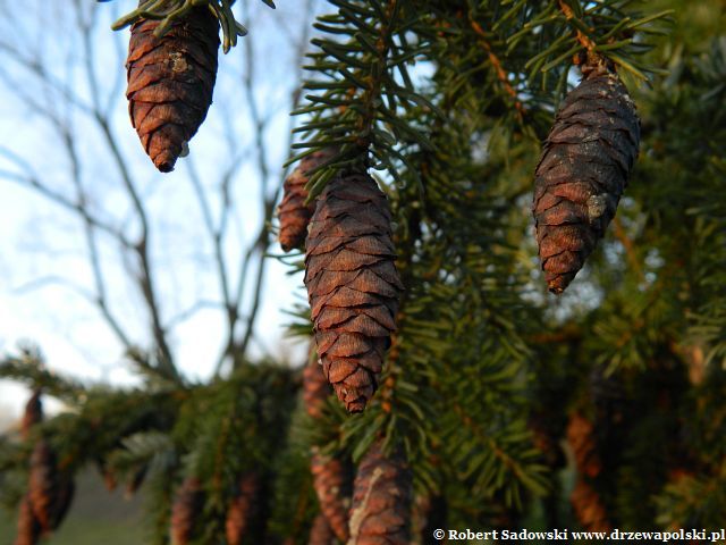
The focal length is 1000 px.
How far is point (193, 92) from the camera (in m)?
0.199
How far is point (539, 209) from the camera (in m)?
0.198
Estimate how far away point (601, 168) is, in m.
0.199
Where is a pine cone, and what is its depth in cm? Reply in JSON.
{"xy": [353, 285], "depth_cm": 20.7}
